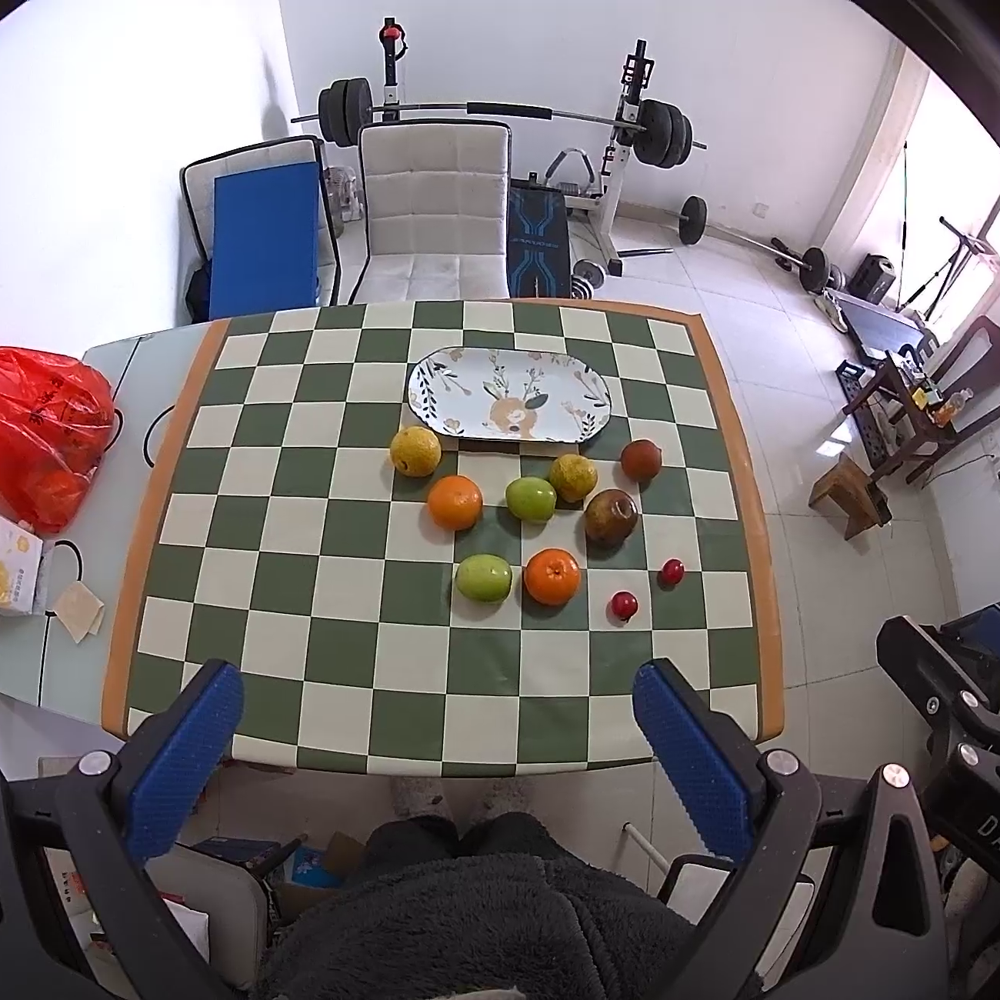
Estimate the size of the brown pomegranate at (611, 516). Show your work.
True size ≈ 7.1 cm
Edge pixels: (611, 488), (611, 549)
Size in the image = 549 − 488 = 61 px
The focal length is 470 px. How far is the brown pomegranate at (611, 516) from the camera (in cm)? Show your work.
Distance = focal length × true size / size in the image = 470 × 7.1 / 61 = 54.7 cm
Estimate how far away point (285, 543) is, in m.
0.56
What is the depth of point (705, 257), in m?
1.95
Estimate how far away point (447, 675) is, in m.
0.50
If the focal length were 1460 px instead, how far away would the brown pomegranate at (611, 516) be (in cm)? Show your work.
Distance = focal length × true size / size in the image = 1460 × 7.1 / 61 = 169.9 cm
